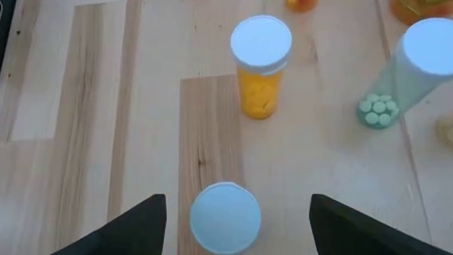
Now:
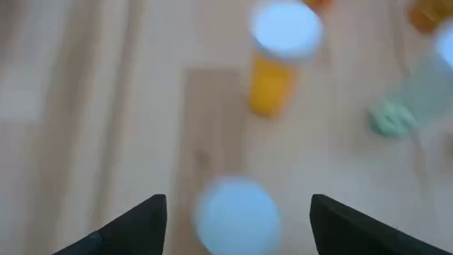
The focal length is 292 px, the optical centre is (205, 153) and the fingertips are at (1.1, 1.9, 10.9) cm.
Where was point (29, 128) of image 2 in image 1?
[45, 146]
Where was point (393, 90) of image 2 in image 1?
[376, 83]
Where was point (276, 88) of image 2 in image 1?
[261, 94]
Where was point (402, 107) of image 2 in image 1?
[385, 99]
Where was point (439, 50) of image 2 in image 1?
[404, 49]
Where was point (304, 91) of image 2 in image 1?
[293, 91]
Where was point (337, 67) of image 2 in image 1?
[324, 62]
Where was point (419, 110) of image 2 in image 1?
[400, 100]
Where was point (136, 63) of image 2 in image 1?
[136, 79]
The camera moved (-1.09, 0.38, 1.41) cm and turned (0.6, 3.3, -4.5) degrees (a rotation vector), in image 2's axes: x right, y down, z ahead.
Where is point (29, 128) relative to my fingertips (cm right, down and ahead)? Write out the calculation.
In image 1: (45, 146)
Lens distortion: small
Without the rotation = (45, 146) rotated by (-0.6, -3.3, 4.5) degrees = (23, 135)
Parallax in y = 135 − 128 = 7 px, too small to triangulate
Depth by eye ≈ 17.5 cm
Right of the camera ≈ -10.7 cm
Down from the camera ≈ -1.5 cm
From the fingertips = (right, down, depth) − fingertips = (-10.7, -1.5, 17.5) − (1.1, 1.9, 10.9) = (-11.8, -3.4, 6.6) cm
Between the fingers? no
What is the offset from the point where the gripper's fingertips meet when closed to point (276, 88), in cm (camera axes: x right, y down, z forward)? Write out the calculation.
In image 1: (261, 94)
Lens distortion: small
Without the rotation = (261, 94) rotated by (-0.6, -3.3, 4.5) degrees = (248, 102)
Parallax in x = 248 − 276 = -28 px
Pixels from centre = 248 − 205 = 43 px
Depth = (focal length × move right − pixels from centre × move ahead) / parallax = (292 × (-1.09) − 43 × 1.41) / (-28) = (-318.28 − 60.63) / (-28) = -378.91 / (-28) = 13.5 cm
Right of the camera = (x − centre x) × depth / focal length = (276 − 205) × 13.5 / 292 = 3.3 cm
Down from the camera = (y − centre y) × depth / focal length = (88 − 153) × 13.5 / 292 = -3.0 cm
From the fingertips = (right, down, depth) − fingertips = (3.3, -3.0, 13.5) − (1.1, 1.9, 10.9) = (2.2, -4.9, 2.6) cm
Between the fingers? no
